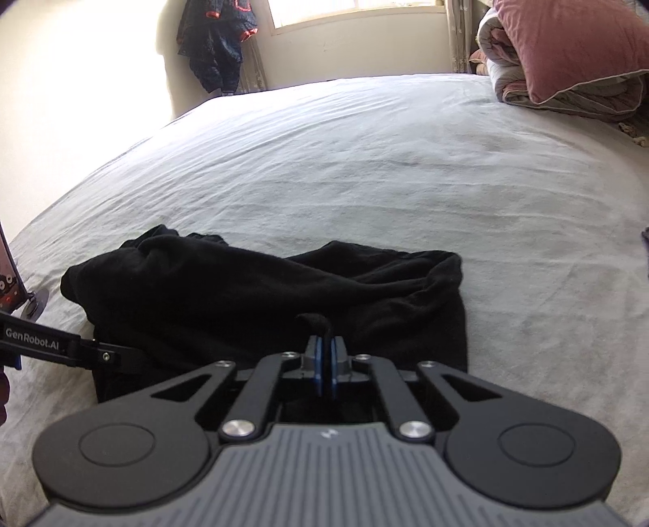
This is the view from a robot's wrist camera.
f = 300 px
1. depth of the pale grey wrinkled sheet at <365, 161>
Approximately 0.394 m.
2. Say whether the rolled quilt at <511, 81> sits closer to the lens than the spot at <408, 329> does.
No.
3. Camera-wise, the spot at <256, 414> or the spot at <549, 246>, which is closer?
The spot at <256, 414>.
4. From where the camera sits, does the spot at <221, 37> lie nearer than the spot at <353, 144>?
No.
